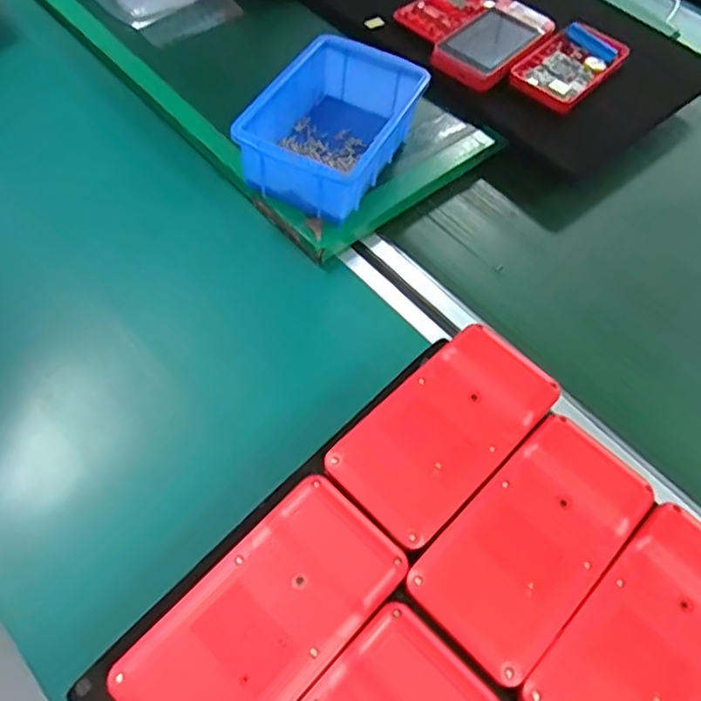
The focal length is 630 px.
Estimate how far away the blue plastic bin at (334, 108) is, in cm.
48.7
